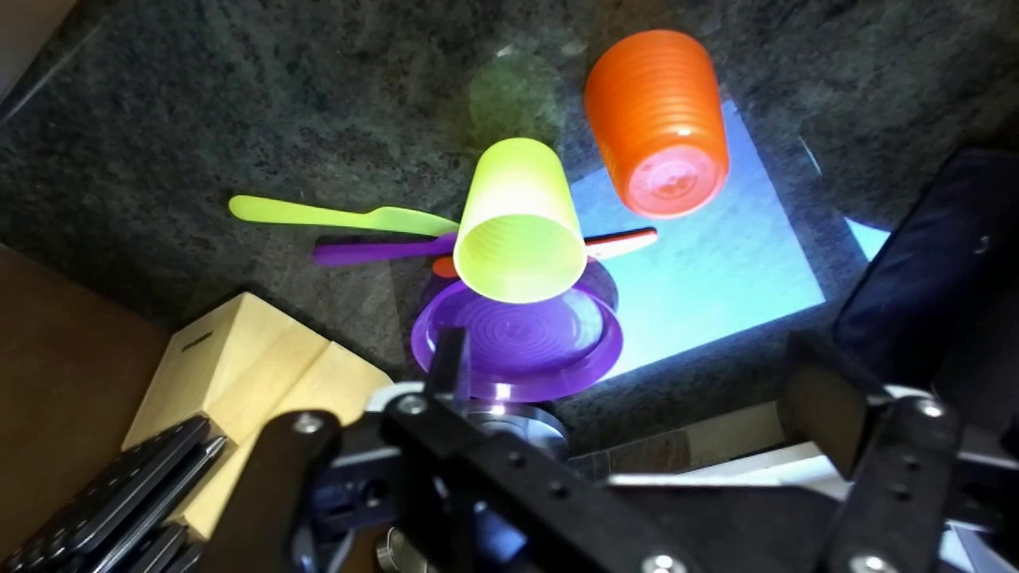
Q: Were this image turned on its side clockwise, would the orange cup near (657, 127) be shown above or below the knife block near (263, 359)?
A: below
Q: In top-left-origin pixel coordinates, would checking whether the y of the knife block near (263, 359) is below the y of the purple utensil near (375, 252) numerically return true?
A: no
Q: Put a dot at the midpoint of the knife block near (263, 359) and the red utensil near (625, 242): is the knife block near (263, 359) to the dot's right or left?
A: left
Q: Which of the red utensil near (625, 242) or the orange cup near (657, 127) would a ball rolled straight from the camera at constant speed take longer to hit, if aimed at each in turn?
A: the red utensil
